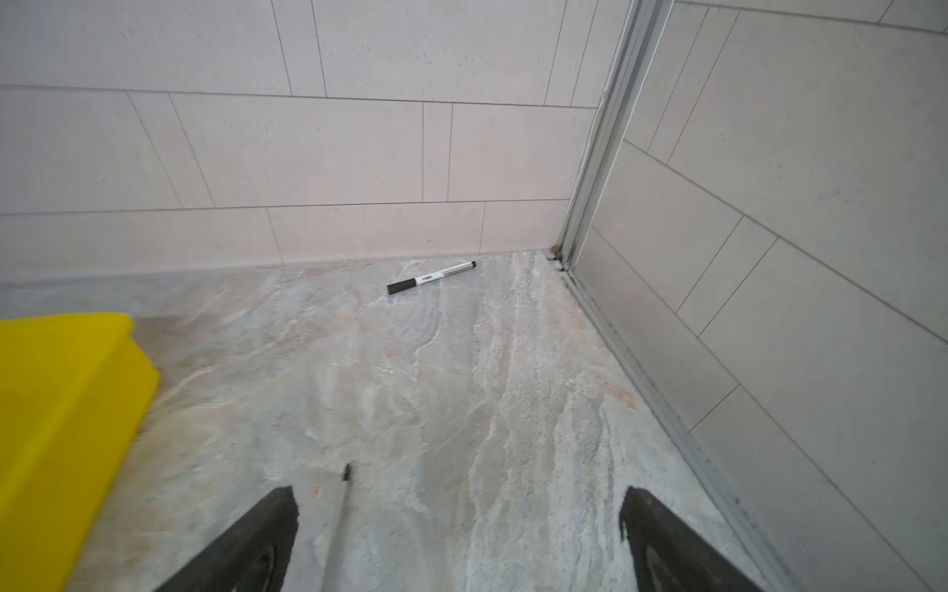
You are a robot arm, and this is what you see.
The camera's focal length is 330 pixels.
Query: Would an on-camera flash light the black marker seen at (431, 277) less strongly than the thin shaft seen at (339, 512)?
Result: Yes
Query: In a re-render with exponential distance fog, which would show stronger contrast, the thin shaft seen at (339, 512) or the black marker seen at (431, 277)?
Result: The thin shaft
